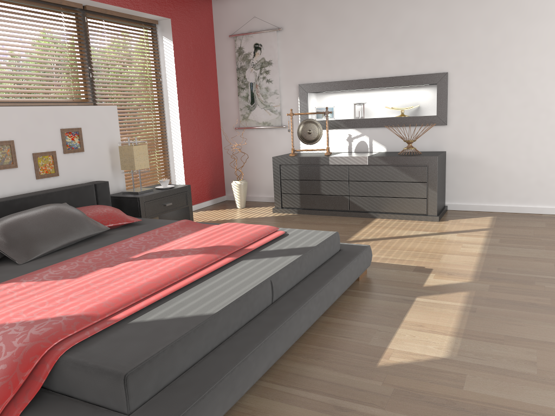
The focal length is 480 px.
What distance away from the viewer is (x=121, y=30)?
4.75 metres

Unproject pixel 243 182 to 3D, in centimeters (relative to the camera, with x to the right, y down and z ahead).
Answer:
(-39, -29, 549)

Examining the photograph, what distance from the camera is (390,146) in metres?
5.09

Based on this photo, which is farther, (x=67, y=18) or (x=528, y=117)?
(x=528, y=117)

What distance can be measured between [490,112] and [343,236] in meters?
1.94

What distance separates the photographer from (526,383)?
1825mm

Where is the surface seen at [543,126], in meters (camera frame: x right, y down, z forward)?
(2.44, -0.75, 4.42)

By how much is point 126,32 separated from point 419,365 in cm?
424

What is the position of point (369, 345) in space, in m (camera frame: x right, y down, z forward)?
(0.42, 0.62, 2.17)

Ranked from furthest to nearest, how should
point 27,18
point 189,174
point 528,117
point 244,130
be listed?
point 244,130 → point 189,174 → point 528,117 → point 27,18

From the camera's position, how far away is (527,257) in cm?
331

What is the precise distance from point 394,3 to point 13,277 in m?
4.20

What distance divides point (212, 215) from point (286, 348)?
335cm

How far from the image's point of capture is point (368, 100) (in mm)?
5356

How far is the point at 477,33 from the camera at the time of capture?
4517mm

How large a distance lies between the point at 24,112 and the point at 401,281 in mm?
2946

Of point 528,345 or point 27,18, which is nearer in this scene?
point 528,345

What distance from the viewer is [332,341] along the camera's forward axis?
2.23 metres

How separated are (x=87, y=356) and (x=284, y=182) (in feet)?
12.2

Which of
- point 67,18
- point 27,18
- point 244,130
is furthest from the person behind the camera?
point 244,130

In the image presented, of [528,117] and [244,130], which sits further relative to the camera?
[244,130]

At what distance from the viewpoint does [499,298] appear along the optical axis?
263 cm

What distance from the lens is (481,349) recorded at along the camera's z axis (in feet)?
6.87
